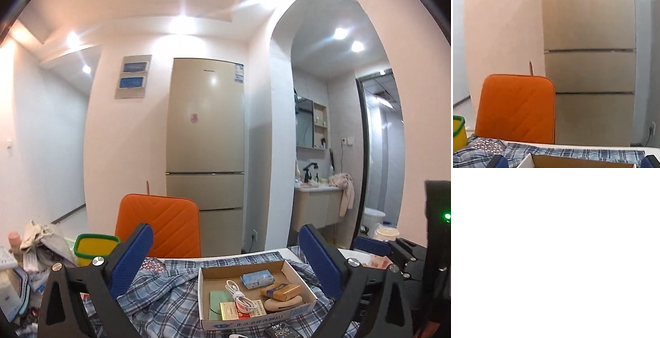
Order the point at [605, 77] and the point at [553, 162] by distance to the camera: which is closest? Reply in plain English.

The point at [553, 162], it seems.

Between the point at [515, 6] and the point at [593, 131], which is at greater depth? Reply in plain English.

The point at [515, 6].

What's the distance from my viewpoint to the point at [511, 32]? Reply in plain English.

Maybe 1607 millimeters.

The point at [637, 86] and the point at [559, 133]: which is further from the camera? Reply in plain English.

My answer is the point at [637, 86].

